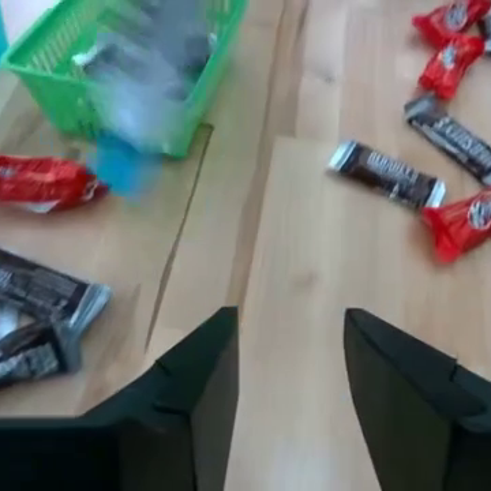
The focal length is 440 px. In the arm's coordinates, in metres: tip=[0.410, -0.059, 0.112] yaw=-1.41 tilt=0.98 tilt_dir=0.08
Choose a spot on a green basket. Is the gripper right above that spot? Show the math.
Green basket: at (60, 36)
Where the gripper would land: (249, 436)
Offset right in the image ≈ -0.128 m
Offset up in the image ≈ 0.227 m
Image right, in the arm's axes = (cos(yaw), sin(yaw)) = (cos(-1.41), sin(-1.41)) = (0.160, -0.987)
Image up, in the arm's axes = (-sin(yaw), cos(yaw)) = (0.987, 0.160)
Move = offset right * image right + offset up * image up = -0.128 * (0.160, -0.987) + 0.227 * (0.987, 0.160) = (0.204, 0.163) m
Goal = tip + move = (0.410, -0.059) + (0.204, 0.163) = (0.614, 0.104) m
Length of the move = sqrt(0.204^2 + 0.163^2) = 0.261 m
Lined up (within 0.02 m)? 0.261 >= 0.02, so no
